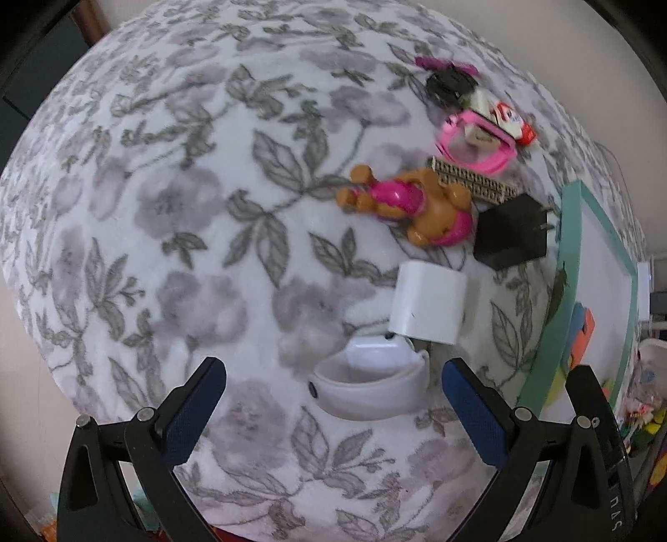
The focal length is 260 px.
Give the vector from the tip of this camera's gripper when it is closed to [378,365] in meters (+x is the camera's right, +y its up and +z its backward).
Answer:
(0.026, -0.008, -0.003)

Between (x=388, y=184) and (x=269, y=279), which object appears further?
(x=269, y=279)

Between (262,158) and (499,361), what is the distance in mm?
228

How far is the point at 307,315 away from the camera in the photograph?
150 mm

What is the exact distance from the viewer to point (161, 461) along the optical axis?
0.04 metres

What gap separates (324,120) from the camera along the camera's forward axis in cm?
16.1

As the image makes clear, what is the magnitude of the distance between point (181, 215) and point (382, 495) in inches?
9.84

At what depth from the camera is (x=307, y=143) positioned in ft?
0.52

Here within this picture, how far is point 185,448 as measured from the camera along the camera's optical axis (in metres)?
0.06

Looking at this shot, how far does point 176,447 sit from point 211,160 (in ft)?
0.56

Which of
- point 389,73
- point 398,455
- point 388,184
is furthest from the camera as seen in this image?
point 389,73

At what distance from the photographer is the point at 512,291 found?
0.17m

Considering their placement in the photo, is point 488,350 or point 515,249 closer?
point 515,249

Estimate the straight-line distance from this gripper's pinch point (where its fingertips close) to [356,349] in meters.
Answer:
0.02

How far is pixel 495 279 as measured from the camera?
165 mm

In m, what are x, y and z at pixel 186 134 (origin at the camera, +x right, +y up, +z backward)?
(-0.113, 0.117, -0.149)

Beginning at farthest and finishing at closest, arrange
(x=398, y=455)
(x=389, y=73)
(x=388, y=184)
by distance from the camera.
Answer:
1. (x=389, y=73)
2. (x=398, y=455)
3. (x=388, y=184)

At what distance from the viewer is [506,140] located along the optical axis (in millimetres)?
135

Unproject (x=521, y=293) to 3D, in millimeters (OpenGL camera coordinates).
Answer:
(154, -5, -167)

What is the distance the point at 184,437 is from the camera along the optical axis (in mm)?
63

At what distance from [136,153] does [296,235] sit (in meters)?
0.16

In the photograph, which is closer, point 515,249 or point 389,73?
point 515,249

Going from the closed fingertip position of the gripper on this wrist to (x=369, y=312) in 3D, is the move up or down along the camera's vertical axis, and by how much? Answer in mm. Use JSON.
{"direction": "up", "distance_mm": 19}

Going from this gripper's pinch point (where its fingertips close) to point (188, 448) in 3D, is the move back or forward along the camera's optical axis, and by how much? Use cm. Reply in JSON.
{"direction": "back", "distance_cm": 6.7}

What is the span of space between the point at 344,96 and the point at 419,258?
0.14 metres

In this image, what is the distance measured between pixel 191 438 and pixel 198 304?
0.09m

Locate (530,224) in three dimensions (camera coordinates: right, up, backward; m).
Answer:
(0.120, 0.037, -0.117)
